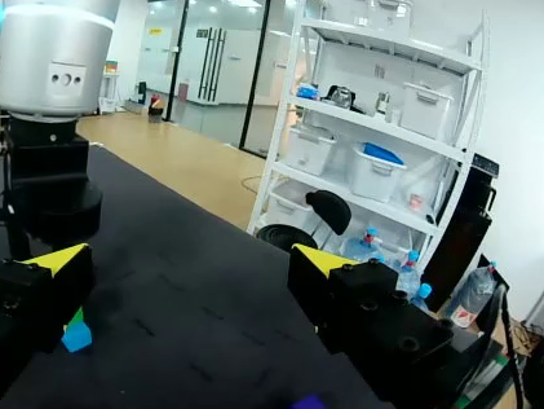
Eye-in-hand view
In the real scene, point 176,180 and point 194,105 are separated by 1.98 m, point to point.
When point 383,175 and point 96,69 are compared by camera distance, the farther is point 383,175.
From the lens, point 176,180 is about 2.40 m away.
In camera coordinates, point 29,88 has a depth of 0.11 m.
Looking through the camera, point 168,203 is about 0.55 m away.
The actual distance between point 233,70 and point 168,203 is close to 3.44 m.
The z-distance from the camera to point 233,70 is 3.44 m.
